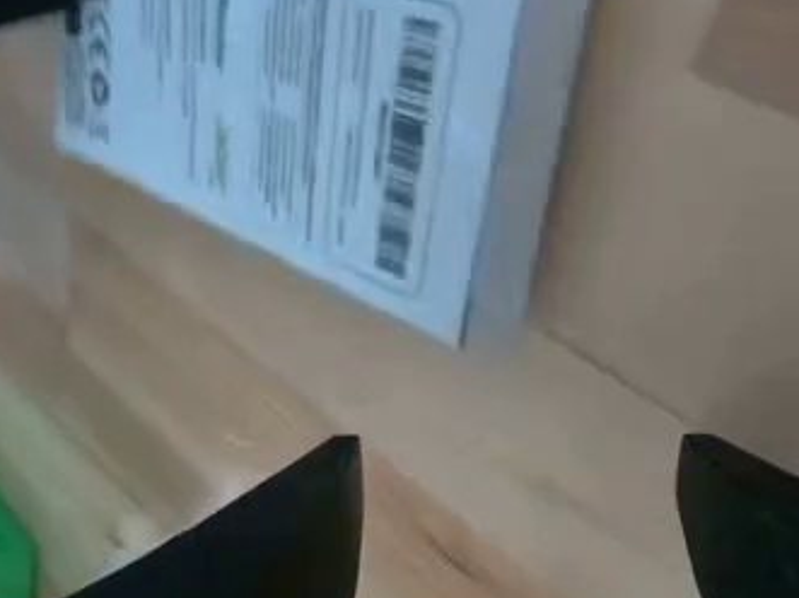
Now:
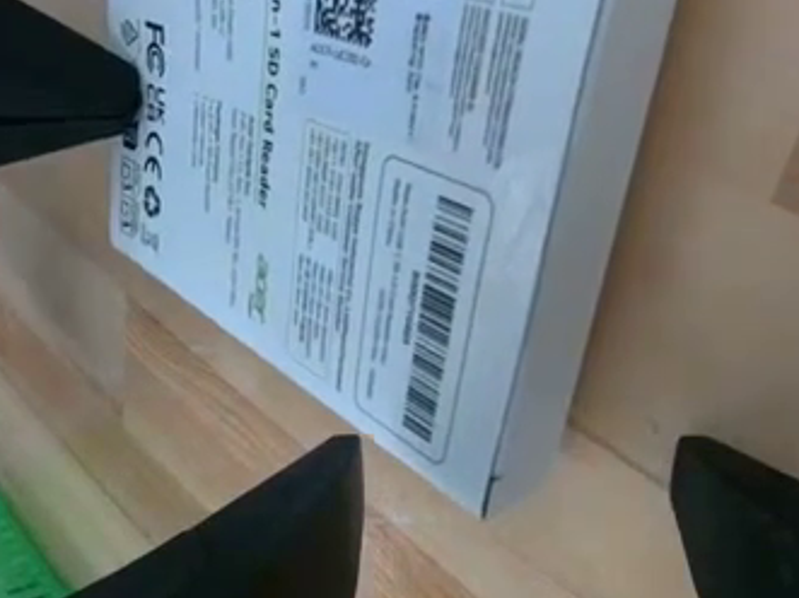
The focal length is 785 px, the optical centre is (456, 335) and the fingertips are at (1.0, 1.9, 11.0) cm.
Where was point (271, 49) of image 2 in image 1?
out of view
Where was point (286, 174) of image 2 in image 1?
[243, 28]
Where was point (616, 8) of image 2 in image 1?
out of view
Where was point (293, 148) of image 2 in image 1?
out of view
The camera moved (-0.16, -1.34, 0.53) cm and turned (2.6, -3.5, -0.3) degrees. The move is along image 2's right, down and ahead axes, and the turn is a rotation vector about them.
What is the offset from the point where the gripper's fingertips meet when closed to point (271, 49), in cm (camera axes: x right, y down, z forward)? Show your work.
In image 1: out of view, so can't triangulate
Depth ≈ 13.3 cm
Right of the camera = (x − centre x) × depth ÷ focal length = (271 − 456) × 13.3 ÷ 785 = -3.1 cm
Down from the camera = (y − centre y) × depth ÷ focal length = (49 − 335) × 13.3 ÷ 785 = -4.8 cm
From the fingertips = (right, down, depth) − fingertips = (-3.1, -4.8, 13.3) − (1.0, 1.9, 11.0) = (-4.1, -6.7, 2.3) cm
If I closed now, would that point be between the fingertips? no
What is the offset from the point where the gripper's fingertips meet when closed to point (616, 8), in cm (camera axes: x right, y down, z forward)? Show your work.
In image 1: out of view, so can't triangulate
Depth ≈ 9.3 cm
Right of the camera = (x − centre x) × depth ÷ focal length = (616 − 456) × 9.3 ÷ 785 = 1.9 cm
Down from the camera = (y − centre y) × depth ÷ focal length = (8 − 335) × 9.3 ÷ 785 = -3.9 cm
From the fingertips = (right, down, depth) − fingertips = (1.9, -3.9, 9.3) − (1.0, 1.9, 11.0) = (0.9, -5.8, -1.7) cm
If I closed now, would that point be between the fingertips? no
